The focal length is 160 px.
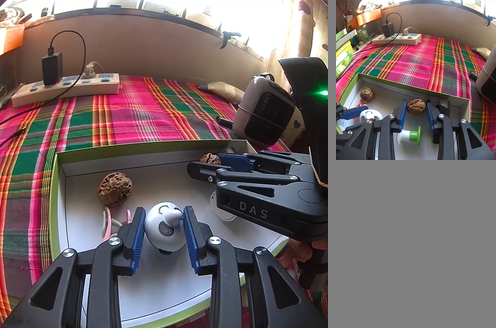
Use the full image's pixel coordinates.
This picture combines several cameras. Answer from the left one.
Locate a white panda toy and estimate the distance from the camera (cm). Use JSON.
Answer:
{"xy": [165, 228], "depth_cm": 10.5}

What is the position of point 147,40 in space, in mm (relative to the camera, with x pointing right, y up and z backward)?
(-51, 382, -367)

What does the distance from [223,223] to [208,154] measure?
3.01 inches

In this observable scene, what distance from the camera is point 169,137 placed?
223 millimetres

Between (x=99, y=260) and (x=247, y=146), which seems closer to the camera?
(x=99, y=260)

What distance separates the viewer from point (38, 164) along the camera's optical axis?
0.140 metres

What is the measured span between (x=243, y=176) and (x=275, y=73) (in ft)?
1.793

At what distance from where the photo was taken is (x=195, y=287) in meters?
0.098

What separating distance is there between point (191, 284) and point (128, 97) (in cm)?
31.5

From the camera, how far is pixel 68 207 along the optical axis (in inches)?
4.67

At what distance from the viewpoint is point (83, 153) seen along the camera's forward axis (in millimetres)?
128

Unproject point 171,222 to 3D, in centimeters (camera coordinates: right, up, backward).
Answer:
(0.5, -4.1, -10.4)

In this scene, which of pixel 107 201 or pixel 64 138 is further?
pixel 64 138

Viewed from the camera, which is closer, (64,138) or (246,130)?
(64,138)

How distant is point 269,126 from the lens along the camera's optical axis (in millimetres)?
240

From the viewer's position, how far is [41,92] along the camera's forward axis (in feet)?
0.709

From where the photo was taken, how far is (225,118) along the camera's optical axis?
30.3 centimetres

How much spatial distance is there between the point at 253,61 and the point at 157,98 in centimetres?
51.6
